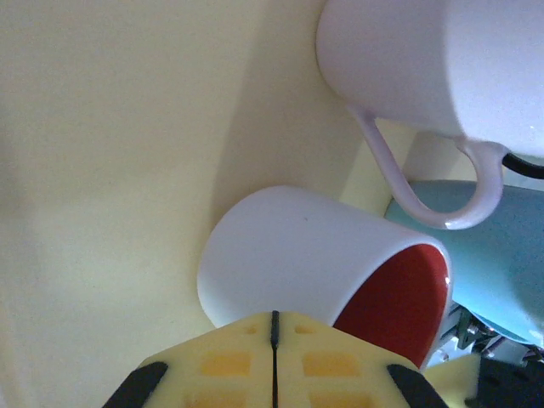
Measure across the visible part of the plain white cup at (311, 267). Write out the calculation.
Actual span ≈ 10.6 cm
Edge pixels: (205, 247), (450, 294)
Span in the image = √((450 − 205)² + (294 − 247)²) = 249 px
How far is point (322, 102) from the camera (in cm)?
17.3
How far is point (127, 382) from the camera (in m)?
0.06
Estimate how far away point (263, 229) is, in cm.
13.8
